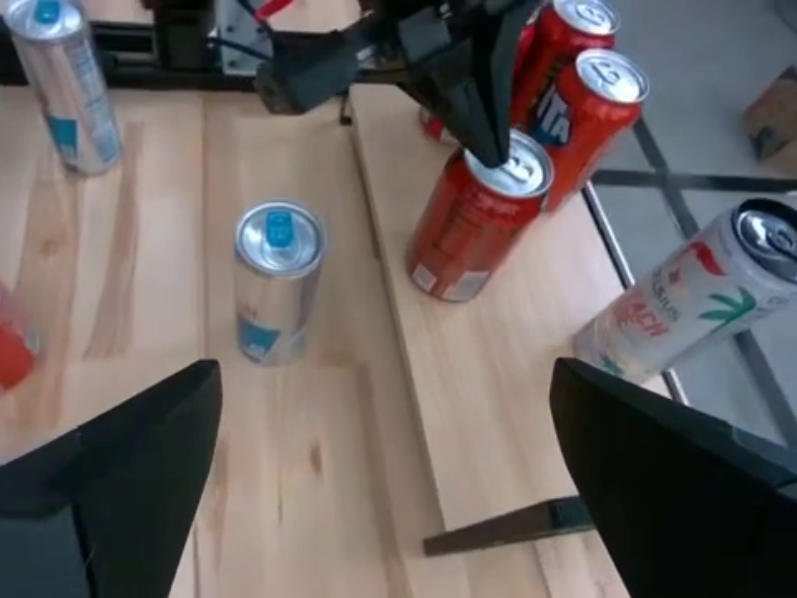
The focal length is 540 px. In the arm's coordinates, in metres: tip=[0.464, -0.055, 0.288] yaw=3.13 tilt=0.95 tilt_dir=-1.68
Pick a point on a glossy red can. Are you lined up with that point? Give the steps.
Glossy red can: pixel (487, 200)
Spot straight below the gripper: (303, 565)
Error right in the image: about 0.086 m
Error up in the image: about 0.170 m
Image right, in the arm's axes = (cos(yaw), sin(yaw)) = (cos(3.13), sin(3.13)) = (-1.000, 0.012)
Image up, in the arm's axes = (-sin(yaw), cos(yaw)) = (-0.012, -1.000)
Move = error right * image right + error up * image up = 0.086 * (-1.000, 0.012) + 0.170 * (-0.012, -1.000) = (-0.088, -0.169) m
Target = tip + move = (0.464, -0.055) + (-0.088, -0.169) = (0.376, -0.224) m
Length of the move = sqrt((-0.088)^2 + (-0.169)^2) = 0.191 m
Lined up (within 0.02 m)? 0.191 >= 0.02, so no
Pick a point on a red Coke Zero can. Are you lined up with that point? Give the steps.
Red Coke Zero can: pixel (590, 107)
Spot straight below the gripper: (303, 565)
Error right in the image: about 0.173 m
Error up in the image: about 0.266 m
Image right, in the arm's axes = (cos(yaw), sin(yaw)) = (cos(3.13), sin(3.13)) = (-1.000, 0.012)
Image up, in the arm's axes = (-sin(yaw), cos(yaw)) = (-0.012, -1.000)
Move = error right * image right + error up * image up = 0.173 * (-1.000, 0.012) + 0.266 * (-0.012, -1.000) = (-0.176, -0.264) m
Target = tip + move = (0.464, -0.055) + (-0.176, -0.264) = (0.288, -0.319) m
Length of the move = sqrt((-0.176)^2 + (-0.264)^2) = 0.317 m
Lined up (within 0.02 m)? 0.317 >= 0.02, so no
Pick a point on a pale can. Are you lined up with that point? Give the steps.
Pale can: pixel (279, 238)
Spot straight below the gripper: (303, 565)
Error right in the image: about -0.030 m
Error up in the image: about 0.150 m
Image right, in the arm's axes = (cos(yaw), sin(yaw)) = (cos(3.13), sin(3.13)) = (-1.000, 0.012)
Image up, in the arm's axes = (-sin(yaw), cos(yaw)) = (-0.012, -1.000)
Move = error right * image right + error up * image up = -0.030 * (-1.000, 0.012) + 0.150 * (-0.012, -1.000) = (0.028, -0.150) m
Target = tip + move = (0.464, -0.055) + (0.028, -0.150) = (0.492, -0.205) m
Length of the move = sqrt(0.028^2 + (-0.150)^2) = 0.153 m
Lined up (within 0.02 m)? 0.153 >= 0.02, so no
